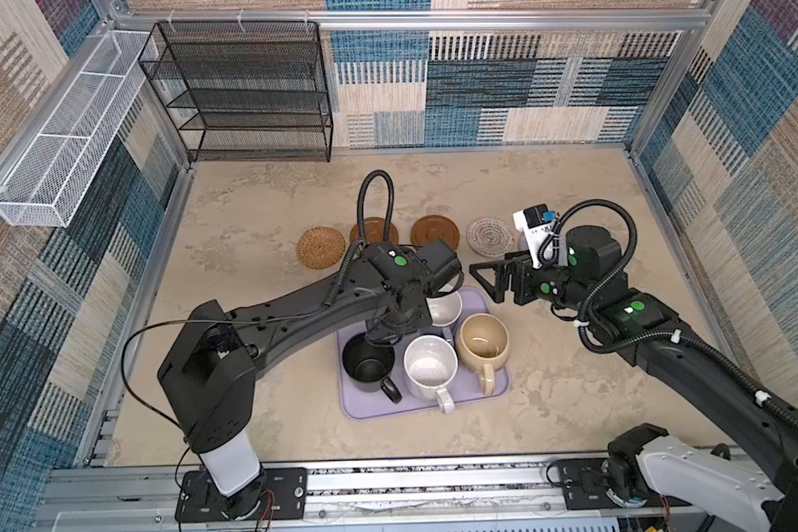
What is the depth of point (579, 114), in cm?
119.1
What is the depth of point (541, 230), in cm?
71.0
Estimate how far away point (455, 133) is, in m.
1.234
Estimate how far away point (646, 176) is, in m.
1.223
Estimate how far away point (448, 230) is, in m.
1.053
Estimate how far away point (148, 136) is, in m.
1.098
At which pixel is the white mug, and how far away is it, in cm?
(430, 362), 86.6 cm
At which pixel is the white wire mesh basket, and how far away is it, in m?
(57, 166), 0.738 m
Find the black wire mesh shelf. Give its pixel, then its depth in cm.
(229, 87), 111.1 cm
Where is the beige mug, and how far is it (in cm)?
(482, 339), 89.3 cm
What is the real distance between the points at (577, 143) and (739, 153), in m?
0.413
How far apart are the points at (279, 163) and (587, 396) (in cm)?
86.0
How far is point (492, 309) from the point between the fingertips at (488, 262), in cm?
18.2
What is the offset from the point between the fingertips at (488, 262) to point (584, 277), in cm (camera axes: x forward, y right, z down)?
-17.0, 9.4, -0.4
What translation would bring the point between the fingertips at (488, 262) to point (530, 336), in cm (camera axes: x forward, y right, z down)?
11.0, 10.3, 15.9
